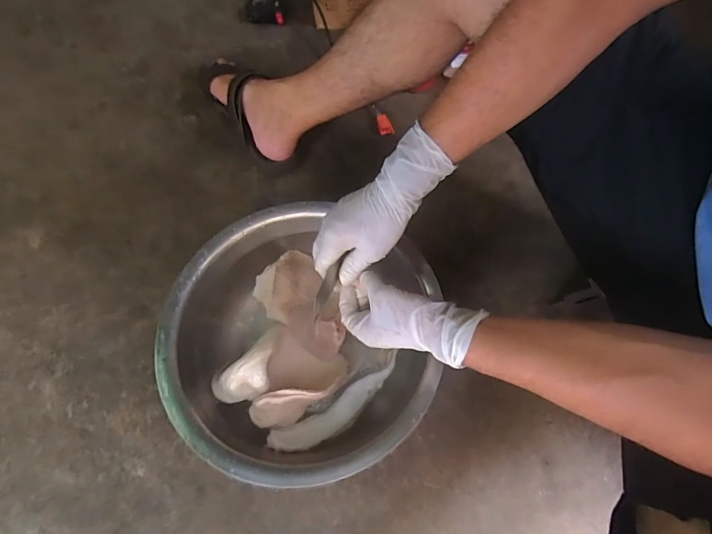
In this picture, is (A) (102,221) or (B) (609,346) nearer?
(B) (609,346)

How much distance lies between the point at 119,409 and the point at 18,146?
0.519m

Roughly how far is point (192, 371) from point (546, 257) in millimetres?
540

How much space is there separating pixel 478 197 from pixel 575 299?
9.32 inches

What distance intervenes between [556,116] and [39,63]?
3.108 feet

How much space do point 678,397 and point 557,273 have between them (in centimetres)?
38.4

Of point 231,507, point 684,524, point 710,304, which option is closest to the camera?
point 684,524

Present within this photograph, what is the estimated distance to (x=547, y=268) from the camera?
1.986ft

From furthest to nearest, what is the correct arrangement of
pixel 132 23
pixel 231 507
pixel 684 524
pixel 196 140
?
pixel 132 23 > pixel 196 140 > pixel 231 507 > pixel 684 524

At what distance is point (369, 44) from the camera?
0.498 meters

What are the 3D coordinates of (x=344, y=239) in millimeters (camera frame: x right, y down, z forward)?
(-9, -28, 413)

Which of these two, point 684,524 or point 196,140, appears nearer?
point 684,524

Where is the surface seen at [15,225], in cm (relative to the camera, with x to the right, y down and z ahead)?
(-52.7, -6.6, 68.9)

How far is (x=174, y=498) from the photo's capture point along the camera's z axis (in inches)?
20.59

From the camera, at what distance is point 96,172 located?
722 millimetres

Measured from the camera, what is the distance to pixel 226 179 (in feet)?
2.285

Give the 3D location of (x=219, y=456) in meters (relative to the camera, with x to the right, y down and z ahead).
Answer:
(-0.141, 0.200, 0.440)

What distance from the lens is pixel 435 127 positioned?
36.7 cm

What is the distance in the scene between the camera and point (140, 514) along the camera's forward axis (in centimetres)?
51.4

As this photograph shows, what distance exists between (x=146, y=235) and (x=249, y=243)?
0.206 m

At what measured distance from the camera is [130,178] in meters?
0.709

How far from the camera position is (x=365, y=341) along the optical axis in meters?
0.433
